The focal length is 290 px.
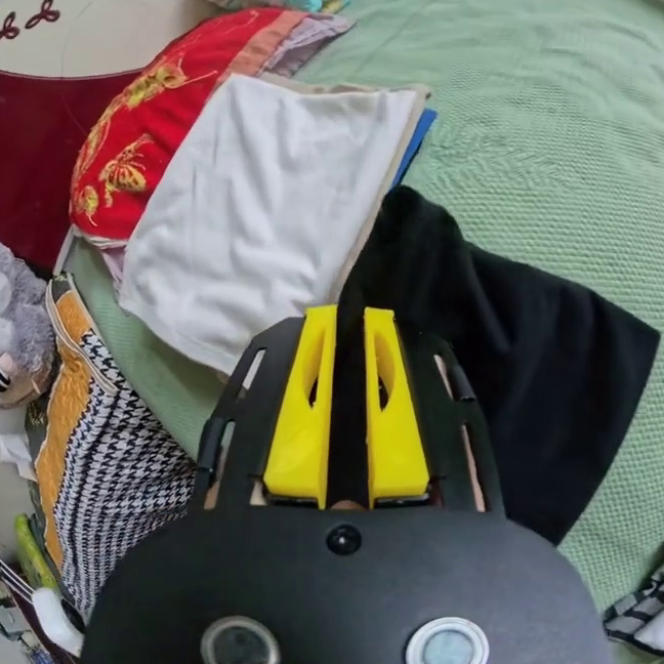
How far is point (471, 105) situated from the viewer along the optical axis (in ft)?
0.76

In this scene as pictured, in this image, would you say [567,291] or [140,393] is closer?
[567,291]

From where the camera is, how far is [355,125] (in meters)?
0.22

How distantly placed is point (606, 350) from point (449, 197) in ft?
0.61

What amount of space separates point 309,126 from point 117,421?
0.57m

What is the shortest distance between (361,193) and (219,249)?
131mm

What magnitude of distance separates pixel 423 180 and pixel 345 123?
0.09 metres

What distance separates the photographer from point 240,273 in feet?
0.74

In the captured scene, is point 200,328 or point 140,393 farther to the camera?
point 140,393

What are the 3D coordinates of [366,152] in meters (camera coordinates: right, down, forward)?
(0.026, -0.147, 0.207)

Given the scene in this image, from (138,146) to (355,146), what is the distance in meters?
0.35

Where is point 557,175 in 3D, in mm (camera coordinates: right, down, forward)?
(208, -145, 189)

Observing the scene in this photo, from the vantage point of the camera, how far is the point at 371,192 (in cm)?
20.6

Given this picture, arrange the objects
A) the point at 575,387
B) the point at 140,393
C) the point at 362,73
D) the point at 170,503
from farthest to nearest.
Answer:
the point at 170,503 → the point at 140,393 → the point at 362,73 → the point at 575,387

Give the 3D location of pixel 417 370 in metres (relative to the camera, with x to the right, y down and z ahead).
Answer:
(0.027, 0.012, 0.086)

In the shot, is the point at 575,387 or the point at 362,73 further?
the point at 362,73

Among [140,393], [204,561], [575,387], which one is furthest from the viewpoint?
[140,393]

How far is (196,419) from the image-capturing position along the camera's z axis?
1.068 feet

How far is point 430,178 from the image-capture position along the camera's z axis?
0.24m

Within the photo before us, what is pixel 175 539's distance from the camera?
0.148 ft

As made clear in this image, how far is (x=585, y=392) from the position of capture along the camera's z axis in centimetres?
16.3

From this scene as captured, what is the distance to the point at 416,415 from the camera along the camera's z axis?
0.243 ft

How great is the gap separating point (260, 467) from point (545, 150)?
33.3 cm
